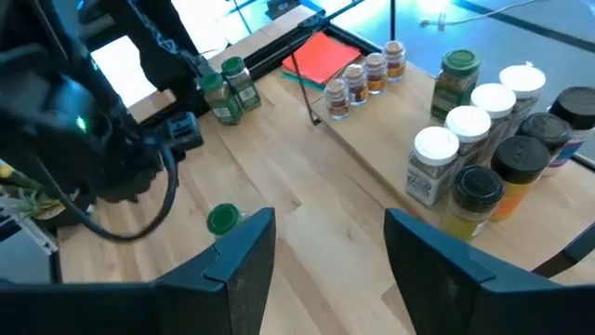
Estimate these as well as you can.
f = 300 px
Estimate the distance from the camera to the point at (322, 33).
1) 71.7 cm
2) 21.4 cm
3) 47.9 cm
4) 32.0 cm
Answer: 1)
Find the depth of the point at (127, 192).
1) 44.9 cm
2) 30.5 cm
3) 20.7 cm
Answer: 2)
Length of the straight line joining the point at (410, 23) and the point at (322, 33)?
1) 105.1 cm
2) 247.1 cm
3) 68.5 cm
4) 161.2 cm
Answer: 4)
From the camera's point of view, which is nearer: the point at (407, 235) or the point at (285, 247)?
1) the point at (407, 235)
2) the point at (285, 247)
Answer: 1)
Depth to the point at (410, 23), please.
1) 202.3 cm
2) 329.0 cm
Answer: 1)
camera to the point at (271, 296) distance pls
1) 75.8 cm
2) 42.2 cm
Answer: 2)
